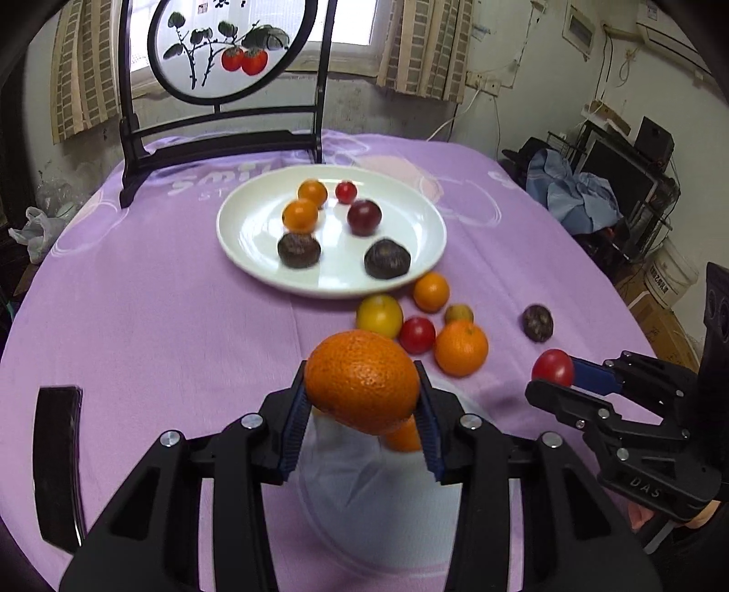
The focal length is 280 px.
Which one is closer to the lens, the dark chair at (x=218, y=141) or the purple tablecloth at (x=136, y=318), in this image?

the purple tablecloth

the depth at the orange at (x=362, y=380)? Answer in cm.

8.6 centimeters

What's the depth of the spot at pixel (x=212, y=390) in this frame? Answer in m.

0.182 meters

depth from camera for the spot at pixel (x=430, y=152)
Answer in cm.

53.3 centimeters

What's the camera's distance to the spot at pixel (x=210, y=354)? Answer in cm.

20.0 centimeters

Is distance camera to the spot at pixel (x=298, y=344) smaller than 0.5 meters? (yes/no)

yes

